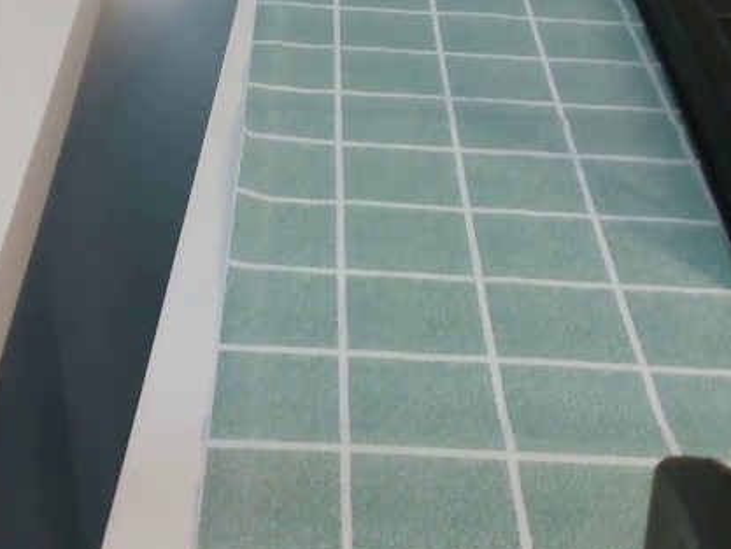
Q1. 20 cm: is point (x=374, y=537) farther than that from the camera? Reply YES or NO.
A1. YES

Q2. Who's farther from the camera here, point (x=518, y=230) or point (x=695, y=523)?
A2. Point (x=518, y=230)

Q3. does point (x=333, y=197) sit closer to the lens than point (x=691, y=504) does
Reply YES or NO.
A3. NO

